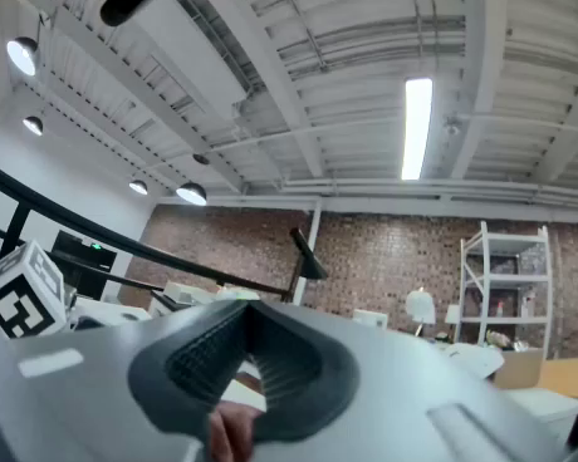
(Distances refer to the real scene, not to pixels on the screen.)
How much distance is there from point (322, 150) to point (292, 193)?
3.256 feet

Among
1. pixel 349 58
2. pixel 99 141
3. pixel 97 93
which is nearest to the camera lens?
pixel 349 58

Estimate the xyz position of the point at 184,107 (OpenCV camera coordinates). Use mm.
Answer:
(-1534, -1880, 2200)

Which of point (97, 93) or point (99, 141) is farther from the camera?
point (99, 141)

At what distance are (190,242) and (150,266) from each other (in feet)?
5.086

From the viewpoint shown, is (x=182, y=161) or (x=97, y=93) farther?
(x=182, y=161)

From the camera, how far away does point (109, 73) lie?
4.076ft

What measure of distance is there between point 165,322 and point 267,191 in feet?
12.682

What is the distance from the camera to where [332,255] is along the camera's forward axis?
2.873 metres

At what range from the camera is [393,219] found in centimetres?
273.5

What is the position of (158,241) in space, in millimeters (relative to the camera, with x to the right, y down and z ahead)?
(-3643, 389, 4568)

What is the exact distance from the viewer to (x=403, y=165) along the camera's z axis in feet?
5.907

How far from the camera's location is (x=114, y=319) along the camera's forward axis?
0.365 m

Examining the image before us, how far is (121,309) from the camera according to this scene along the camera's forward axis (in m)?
0.435

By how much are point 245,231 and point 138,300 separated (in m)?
3.221

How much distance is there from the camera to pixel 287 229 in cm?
334.4

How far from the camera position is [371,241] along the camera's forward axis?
8.996 ft

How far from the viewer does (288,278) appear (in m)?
2.997

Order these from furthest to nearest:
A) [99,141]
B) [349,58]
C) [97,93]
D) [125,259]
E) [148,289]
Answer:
1. [125,259]
2. [99,141]
3. [97,93]
4. [349,58]
5. [148,289]

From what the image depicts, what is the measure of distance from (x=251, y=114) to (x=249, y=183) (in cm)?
194.5

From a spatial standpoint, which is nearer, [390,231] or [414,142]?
[414,142]

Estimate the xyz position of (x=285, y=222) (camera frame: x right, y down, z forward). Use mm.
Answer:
(-52, -145, 3405)

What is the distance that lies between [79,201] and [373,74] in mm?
6436
